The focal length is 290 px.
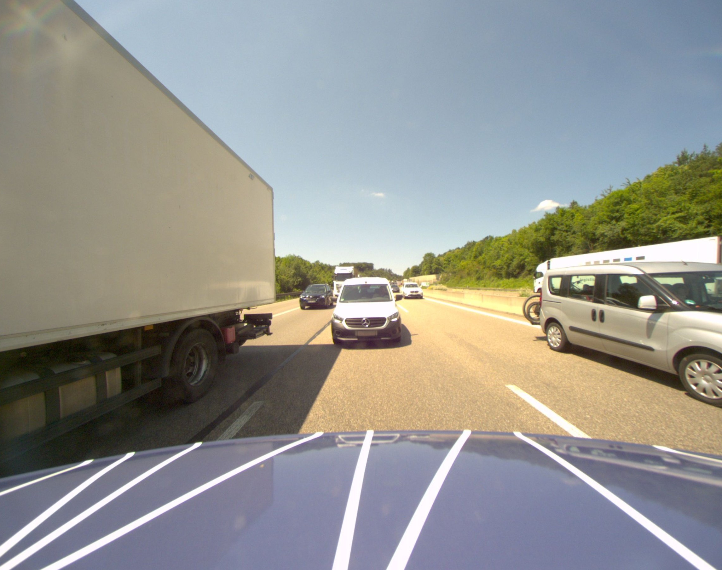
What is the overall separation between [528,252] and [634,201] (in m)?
21.8

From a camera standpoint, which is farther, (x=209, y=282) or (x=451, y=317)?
(x=451, y=317)

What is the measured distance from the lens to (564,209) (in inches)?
2187

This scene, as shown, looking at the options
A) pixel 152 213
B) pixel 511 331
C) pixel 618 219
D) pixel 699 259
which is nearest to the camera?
pixel 152 213

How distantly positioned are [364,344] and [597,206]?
65.4 m

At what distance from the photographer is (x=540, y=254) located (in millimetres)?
59954

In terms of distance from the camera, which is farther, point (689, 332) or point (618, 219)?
point (618, 219)

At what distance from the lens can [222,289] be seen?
465cm

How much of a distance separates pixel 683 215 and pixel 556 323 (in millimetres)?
41094

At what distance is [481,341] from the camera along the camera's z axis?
8.00m

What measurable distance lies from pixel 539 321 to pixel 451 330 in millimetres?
3667

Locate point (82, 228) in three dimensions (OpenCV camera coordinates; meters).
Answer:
(-2.35, -0.48, 2.52)

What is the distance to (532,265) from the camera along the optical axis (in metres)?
60.0

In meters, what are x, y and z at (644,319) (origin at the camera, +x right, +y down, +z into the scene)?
(4.04, 0.49, 3.94)

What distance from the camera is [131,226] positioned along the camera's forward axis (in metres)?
3.00

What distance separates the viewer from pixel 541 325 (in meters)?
6.60

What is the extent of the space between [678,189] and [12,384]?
55.6 metres

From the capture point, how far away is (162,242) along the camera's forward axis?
341 centimetres

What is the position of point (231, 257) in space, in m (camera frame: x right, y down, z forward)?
(-2.20, -0.46, 5.00)

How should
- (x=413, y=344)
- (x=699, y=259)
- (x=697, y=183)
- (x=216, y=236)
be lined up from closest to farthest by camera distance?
(x=216, y=236)
(x=413, y=344)
(x=699, y=259)
(x=697, y=183)

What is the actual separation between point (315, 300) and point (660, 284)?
16338 mm

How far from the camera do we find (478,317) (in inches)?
526
